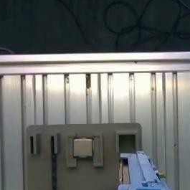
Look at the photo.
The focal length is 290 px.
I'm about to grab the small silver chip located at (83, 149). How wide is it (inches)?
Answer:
1.3 inches.
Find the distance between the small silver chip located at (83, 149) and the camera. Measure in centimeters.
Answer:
50.2 centimeters.
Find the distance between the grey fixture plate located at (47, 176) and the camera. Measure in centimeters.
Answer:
51.3 centimeters.
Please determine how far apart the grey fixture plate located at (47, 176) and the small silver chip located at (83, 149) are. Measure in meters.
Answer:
0.084 meters.
